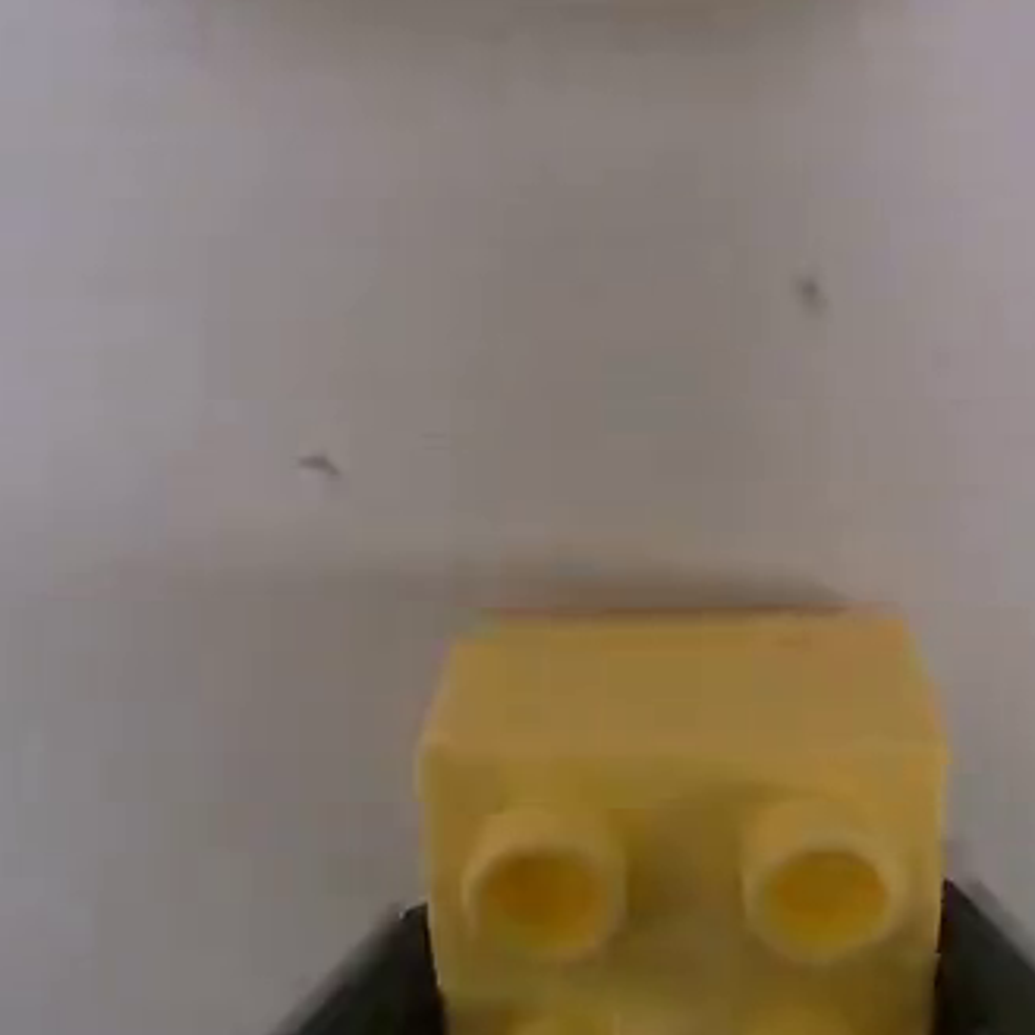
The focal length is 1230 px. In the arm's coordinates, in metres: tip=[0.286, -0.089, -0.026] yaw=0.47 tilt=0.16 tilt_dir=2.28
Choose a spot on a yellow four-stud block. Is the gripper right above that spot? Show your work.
Yellow four-stud block: pixel (684, 819)
Spot straight below the gripper: (684, 958)
Error right in the image ≈ 0.001 m
Error up in the image ≈ 0.021 m
Image right, in the arm's axes = (cos(yaw), sin(yaw)) = (cos(0.47), sin(0.47)) = (0.892, 0.453)
Image up, in the arm's axes = (-sin(yaw), cos(yaw)) = (-0.453, 0.892)
Move = error right · image right + error up · image up = 0.001 · (0.892, 0.453) + 0.021 · (-0.453, 0.892) = (-0.009, 0.019) m
New position = tip + move = (0.286, -0.089) + (-0.009, 0.019) = (0.277, -0.070) m
Length of the move = √((-0.009)² + 0.019²) = 0.021 m
Lined up (within 0.02 m)? 0.021 ≥ 0.02, so no
